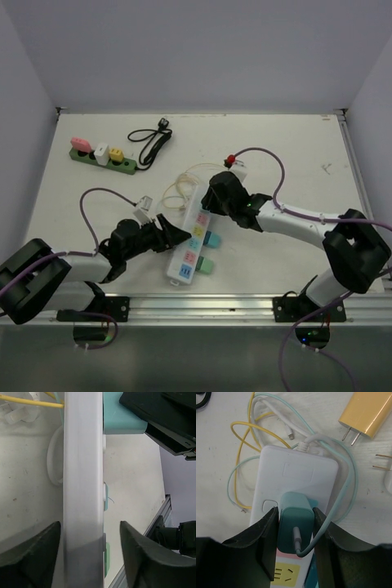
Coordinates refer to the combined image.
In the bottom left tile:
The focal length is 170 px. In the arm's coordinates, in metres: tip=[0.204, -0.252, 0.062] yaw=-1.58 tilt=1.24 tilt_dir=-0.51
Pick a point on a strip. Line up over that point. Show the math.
Strip: pixel (83, 477)
Spot straight below the gripper: (47, 522)
Error right in the picture ≈ -0.024 m, ignoring height (the point only appears right of the landing spot because of the viewpoint)
Error up in the picture ≈ 0.035 m
Picture right, in the arm's axes = (cos(yaw), sin(yaw)) = (cos(-1.58), sin(-1.58)) = (-0.009, -1.000)
Picture up, in the arm's axes = (-sin(yaw), cos(yaw)) = (1.000, -0.009)
Move = error right × picture right + error up × picture up = -0.024 × (-0.009, -1.000) + 0.035 × (1.000, -0.009) = (0.035, 0.024) m
Goal = tip + move = (0.204, -0.252) + (0.035, 0.024) = (0.239, -0.228) m
Length of the move = √(0.035² + 0.024²) = 0.042 m
Lined up to begin with (within 0.02 m)? 0.042 ≥ 0.02, so no
